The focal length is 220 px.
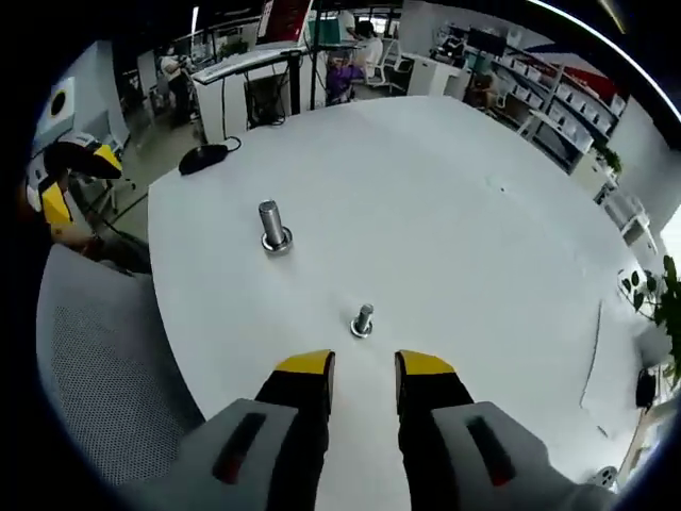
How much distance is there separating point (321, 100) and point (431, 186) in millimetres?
2251

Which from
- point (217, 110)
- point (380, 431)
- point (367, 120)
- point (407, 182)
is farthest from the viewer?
point (217, 110)

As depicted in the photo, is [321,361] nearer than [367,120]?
Yes

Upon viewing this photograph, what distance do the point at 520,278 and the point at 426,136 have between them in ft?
1.246

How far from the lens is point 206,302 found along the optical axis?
8.19 inches

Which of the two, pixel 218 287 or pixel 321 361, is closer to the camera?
pixel 321 361

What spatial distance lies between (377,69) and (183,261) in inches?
106.51

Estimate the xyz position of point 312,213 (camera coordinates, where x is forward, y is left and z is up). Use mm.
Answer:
(291, 59, 54)

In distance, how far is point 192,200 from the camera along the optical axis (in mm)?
295

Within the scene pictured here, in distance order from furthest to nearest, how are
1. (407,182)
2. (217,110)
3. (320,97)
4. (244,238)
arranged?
(320,97) → (217,110) → (407,182) → (244,238)

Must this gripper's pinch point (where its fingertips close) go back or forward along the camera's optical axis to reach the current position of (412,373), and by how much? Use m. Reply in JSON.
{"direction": "back", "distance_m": 0.045}

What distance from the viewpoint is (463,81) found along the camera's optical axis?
2.539 meters

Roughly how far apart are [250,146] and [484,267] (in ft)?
1.556

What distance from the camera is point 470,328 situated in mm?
218

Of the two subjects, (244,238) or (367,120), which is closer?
(244,238)

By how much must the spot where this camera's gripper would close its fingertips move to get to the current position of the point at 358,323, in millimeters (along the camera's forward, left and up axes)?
(64, 10, -5)

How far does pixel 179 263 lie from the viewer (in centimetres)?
23.0

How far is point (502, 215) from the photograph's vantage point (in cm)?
33.3

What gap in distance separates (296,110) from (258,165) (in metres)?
0.503

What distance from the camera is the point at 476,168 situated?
0.411m

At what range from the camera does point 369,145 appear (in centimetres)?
40.7

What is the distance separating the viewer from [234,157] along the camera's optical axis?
14.39 inches

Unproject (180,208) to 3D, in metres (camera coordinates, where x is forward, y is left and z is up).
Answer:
(0.284, 0.295, 0.077)

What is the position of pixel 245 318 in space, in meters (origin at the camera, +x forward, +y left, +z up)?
(0.205, 0.115, -0.067)

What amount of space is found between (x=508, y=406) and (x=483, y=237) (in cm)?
23.6

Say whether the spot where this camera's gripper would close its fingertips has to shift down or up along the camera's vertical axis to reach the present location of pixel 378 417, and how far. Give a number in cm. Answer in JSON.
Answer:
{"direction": "down", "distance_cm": 9.3}

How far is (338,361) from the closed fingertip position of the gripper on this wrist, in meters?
0.083
